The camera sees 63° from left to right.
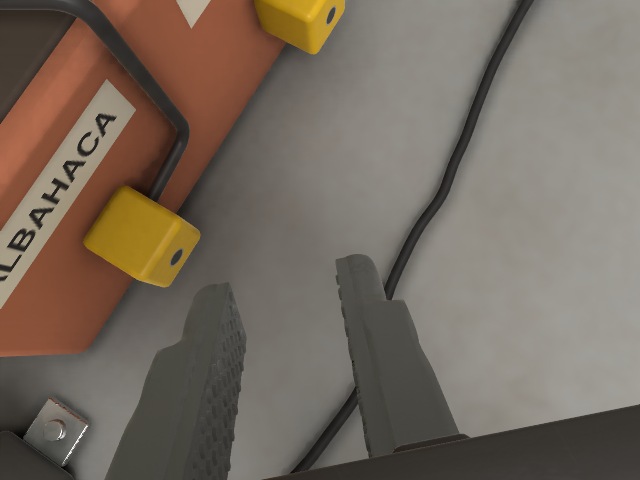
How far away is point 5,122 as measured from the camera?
0.148 metres

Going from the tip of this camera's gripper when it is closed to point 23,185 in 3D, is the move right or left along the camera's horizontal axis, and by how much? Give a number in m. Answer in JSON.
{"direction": "left", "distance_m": 0.079}

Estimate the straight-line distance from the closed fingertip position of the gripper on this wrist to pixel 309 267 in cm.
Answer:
9.9

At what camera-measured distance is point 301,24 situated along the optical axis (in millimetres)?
210

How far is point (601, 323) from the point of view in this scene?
235mm

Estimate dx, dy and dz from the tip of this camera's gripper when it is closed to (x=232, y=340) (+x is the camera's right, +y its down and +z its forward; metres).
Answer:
(-0.014, 0.009, -0.017)

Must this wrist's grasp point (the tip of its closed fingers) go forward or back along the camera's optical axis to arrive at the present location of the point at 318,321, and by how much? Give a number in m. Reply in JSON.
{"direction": "forward", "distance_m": 0.093}

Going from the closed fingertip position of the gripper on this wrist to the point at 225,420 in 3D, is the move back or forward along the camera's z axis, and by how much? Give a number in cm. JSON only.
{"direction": "back", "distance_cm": 3.9}

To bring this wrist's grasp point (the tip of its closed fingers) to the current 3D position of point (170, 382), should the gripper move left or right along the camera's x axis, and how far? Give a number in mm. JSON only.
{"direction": "left", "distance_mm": 22}

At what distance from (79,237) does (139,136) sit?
4.4 cm

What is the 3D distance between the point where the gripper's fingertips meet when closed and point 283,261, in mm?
101

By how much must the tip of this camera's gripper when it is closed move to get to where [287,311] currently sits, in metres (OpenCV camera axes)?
(-0.007, 0.017, 0.095)

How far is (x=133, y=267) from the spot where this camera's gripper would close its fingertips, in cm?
7.1

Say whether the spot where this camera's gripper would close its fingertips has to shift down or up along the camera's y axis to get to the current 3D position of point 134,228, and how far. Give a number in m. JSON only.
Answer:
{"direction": "up", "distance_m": 0.022}

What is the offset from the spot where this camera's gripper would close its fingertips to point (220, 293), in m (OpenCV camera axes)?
(-0.018, -0.003, -0.010)

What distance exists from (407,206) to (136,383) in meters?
0.155

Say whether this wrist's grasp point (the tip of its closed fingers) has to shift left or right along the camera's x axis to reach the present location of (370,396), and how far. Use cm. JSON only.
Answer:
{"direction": "right", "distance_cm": 1.8}

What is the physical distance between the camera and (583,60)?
0.853 ft

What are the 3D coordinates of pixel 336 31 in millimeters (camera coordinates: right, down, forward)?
(9, -110, 273)

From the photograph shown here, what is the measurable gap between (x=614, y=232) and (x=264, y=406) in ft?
0.598
